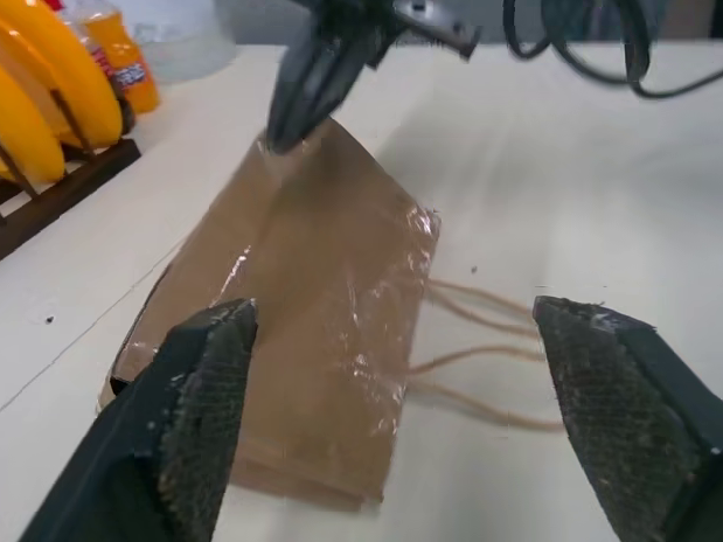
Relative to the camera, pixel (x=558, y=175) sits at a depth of 34.4 centimetres.
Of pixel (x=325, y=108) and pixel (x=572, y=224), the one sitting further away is pixel (x=572, y=224).
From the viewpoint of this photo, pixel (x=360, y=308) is 24.8 centimetres away.
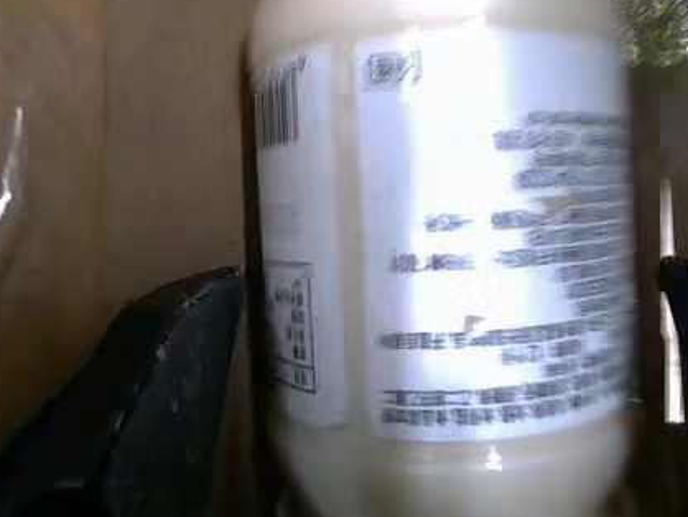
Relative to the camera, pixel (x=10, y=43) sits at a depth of 9.1 centimetres.
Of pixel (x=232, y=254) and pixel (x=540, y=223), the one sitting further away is pixel (x=232, y=254).
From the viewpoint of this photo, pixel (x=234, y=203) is 10.9 centimetres away.
